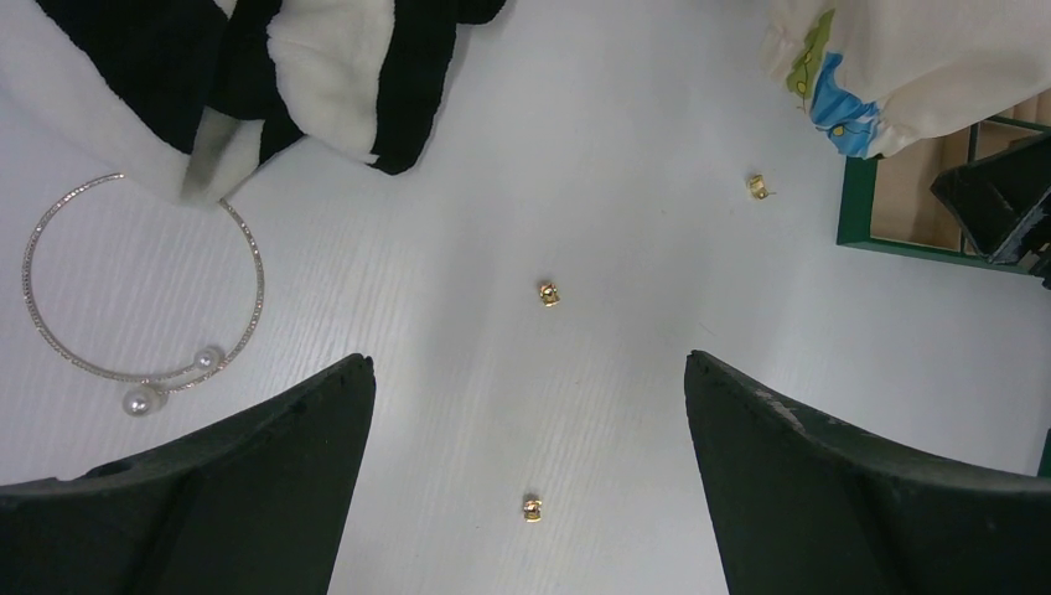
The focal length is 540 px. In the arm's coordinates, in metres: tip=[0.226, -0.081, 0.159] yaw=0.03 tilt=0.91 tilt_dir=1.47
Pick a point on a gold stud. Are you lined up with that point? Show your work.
Gold stud: pixel (549, 291)
Spot straight below the gripper: (485, 338)
Offset right in the image ~ 0.036 m
Offset up in the image ~ 0.026 m
Image right, in the arm's axes = (cos(yaw), sin(yaw)) = (cos(0.03), sin(0.03)) = (1.000, 0.030)
Image up, in the arm's axes = (-sin(yaw), cos(yaw)) = (-0.030, 1.000)
Move = offset right * image right + offset up * image up = 0.036 * (1.000, 0.030) + 0.026 * (-0.030, 1.000) = (0.035, 0.027) m
Goal = tip + move = (0.226, -0.081) + (0.035, 0.027) = (0.261, -0.054) m
Distance to move = sqrt(0.035**2 + 0.027**2) = 0.044 m
Lined up (within 0.02 m)? 0.044 >= 0.02, so no
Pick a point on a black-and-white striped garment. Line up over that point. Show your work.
Black-and-white striped garment: pixel (184, 86)
Spot straight below the gripper: (485, 338)
Offset right in the image ~ -0.131 m
Offset up in the image ~ 0.111 m
Image right, in the arm's axes = (cos(yaw), sin(yaw)) = (cos(0.03), sin(0.03)) = (1.000, 0.030)
Image up, in the arm's axes = (-sin(yaw), cos(yaw)) = (-0.030, 1.000)
Move = offset right * image right + offset up * image up = -0.131 * (1.000, 0.030) + 0.111 * (-0.030, 1.000) = (-0.134, 0.107) m
Goal = tip + move = (0.226, -0.081) + (-0.134, 0.107) = (0.092, 0.026) m
Distance to move = sqrt((-0.134)**2 + 0.107**2) = 0.171 m
Lined up before moving (within 0.02 m)? 0.171 >= 0.02, so no
